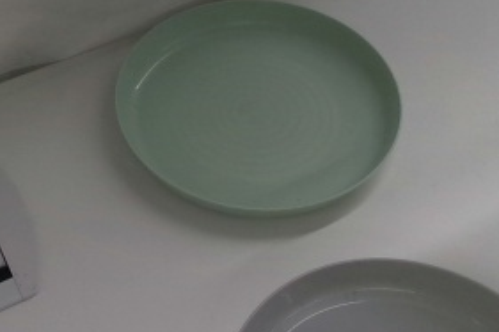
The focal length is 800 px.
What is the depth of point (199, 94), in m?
0.559
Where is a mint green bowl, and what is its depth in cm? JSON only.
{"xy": [258, 109], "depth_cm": 54.7}
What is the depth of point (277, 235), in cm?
48.7
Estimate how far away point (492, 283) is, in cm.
45.2
